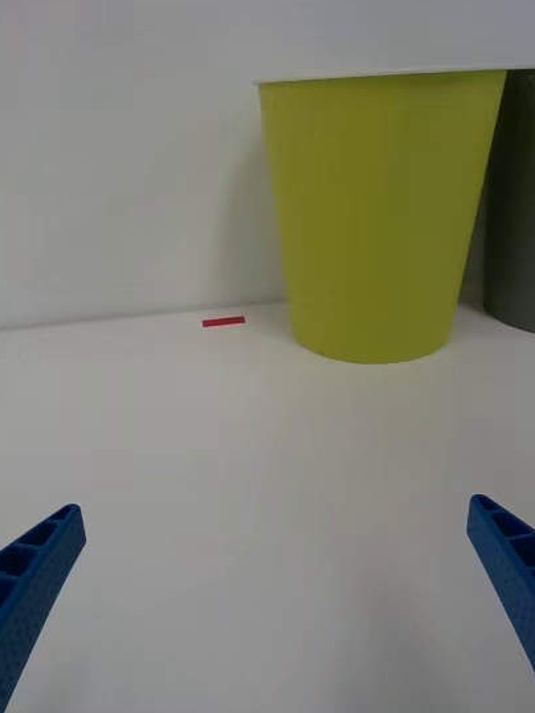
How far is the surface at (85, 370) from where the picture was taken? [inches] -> 19.6 in.
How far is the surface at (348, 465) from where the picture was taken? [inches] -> 13.5 in.
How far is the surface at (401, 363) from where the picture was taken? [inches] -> 18.3 in.
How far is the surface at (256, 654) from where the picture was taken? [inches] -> 8.9 in.
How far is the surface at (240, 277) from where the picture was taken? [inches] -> 23.6 in.
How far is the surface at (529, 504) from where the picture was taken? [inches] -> 11.7 in.
